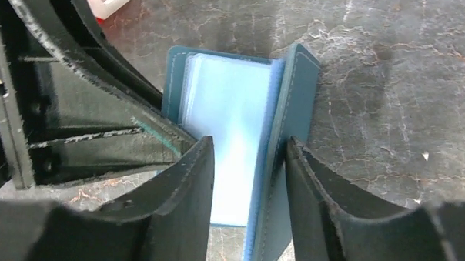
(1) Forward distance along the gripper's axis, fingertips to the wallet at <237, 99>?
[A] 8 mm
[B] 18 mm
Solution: [B] 18 mm
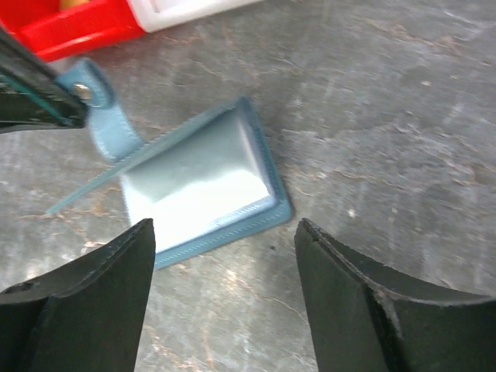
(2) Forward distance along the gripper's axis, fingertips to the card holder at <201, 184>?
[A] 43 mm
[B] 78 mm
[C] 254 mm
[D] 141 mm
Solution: [A] 43 mm
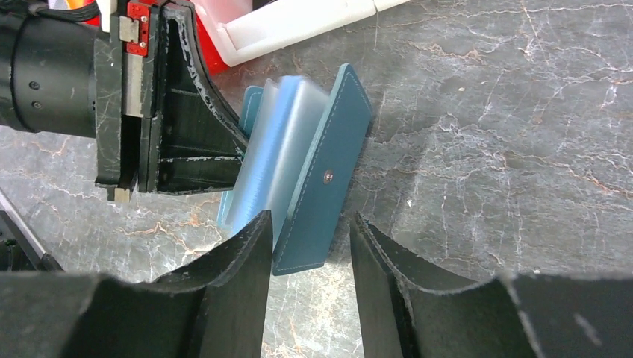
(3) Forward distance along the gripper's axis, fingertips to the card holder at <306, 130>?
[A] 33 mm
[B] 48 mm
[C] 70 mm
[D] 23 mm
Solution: [B] 48 mm
